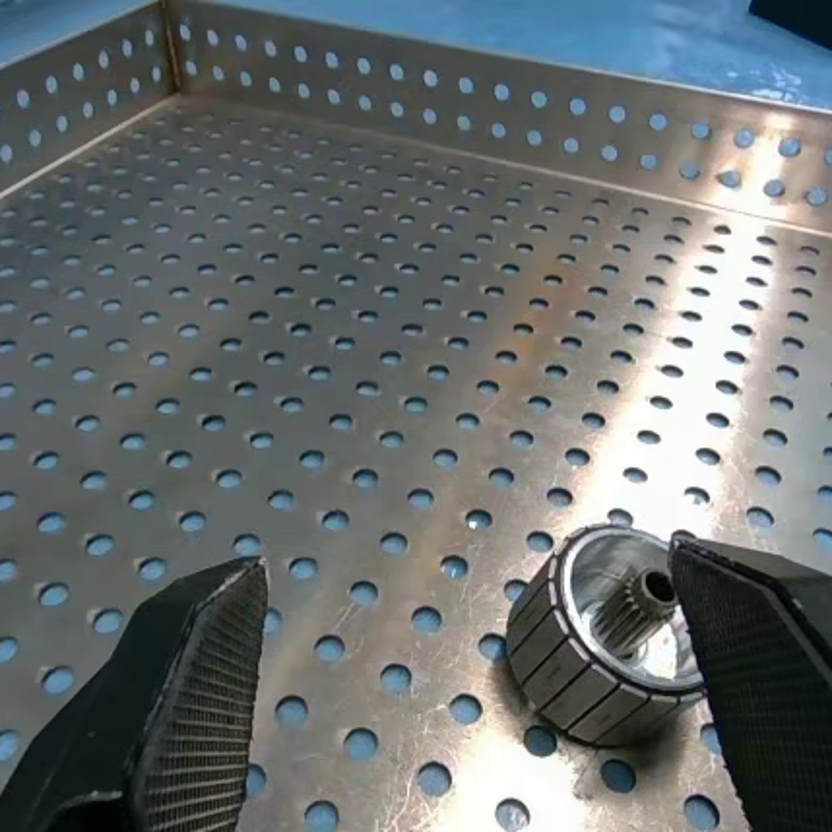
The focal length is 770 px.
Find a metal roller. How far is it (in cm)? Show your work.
Location: (602, 660)
Edges: (570, 536), (625, 744)
Size in the image = sqrt((625 - 570)**2 + (744 - 536)**2) = 215 px
Actual size ~ 4.3 cm
Depth = focal length * actual size / size in the image = 770 * 4.3 / 215 = 15.4 cm
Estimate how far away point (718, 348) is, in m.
0.249
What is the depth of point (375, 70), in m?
0.331
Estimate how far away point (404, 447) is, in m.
0.216
